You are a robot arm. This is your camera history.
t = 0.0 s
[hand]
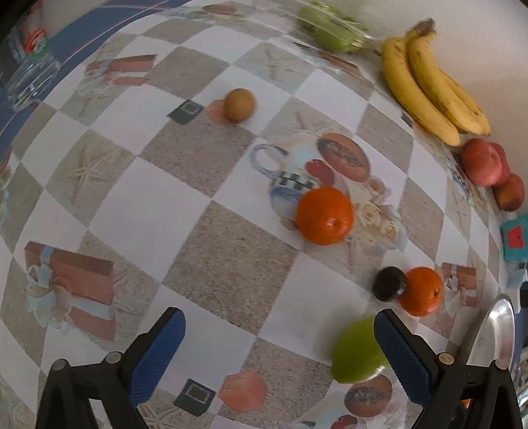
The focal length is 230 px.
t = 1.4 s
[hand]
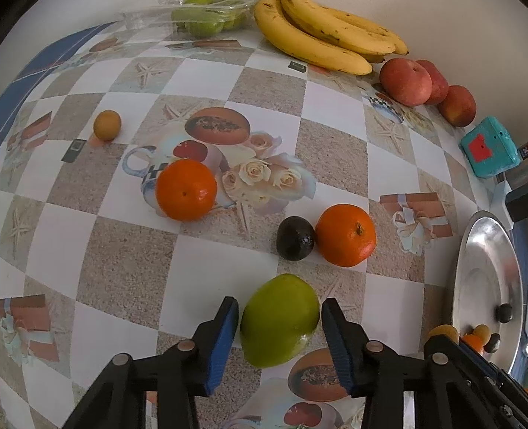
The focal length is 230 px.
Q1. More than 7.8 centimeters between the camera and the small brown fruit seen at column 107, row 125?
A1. yes

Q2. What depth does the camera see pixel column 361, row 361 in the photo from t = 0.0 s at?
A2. 10.4 centimeters

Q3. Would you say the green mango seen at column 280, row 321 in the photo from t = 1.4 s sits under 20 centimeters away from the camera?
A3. yes

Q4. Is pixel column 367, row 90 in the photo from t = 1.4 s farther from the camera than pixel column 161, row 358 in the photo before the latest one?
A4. yes

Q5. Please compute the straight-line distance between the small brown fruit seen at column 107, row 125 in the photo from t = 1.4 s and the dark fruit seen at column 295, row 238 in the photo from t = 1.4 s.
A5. 16.5 centimeters

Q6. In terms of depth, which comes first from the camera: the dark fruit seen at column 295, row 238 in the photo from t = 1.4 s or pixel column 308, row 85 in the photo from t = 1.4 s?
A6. the dark fruit seen at column 295, row 238 in the photo from t = 1.4 s

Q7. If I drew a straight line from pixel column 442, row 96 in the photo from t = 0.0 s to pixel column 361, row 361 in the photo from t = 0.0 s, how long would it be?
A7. 30.2 centimeters

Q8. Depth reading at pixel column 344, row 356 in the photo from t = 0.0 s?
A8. 11.1 centimeters

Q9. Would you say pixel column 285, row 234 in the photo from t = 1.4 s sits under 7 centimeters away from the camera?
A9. no

